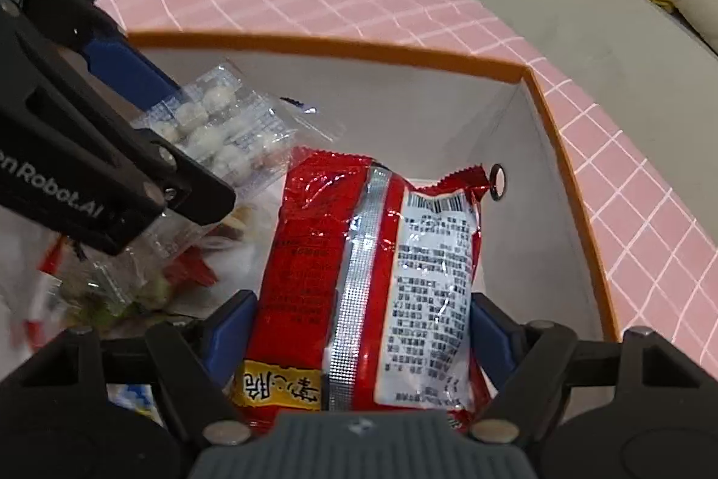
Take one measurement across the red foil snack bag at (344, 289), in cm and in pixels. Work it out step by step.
Real span ≈ 5.9 cm
Edges: (260, 290), (470, 289)
Span in pixels = sqrt((470 - 260)^2 + (290 - 289)^2) = 210 px
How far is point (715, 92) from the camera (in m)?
0.466
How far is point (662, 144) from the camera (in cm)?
39.5
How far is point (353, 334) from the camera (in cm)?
11.4
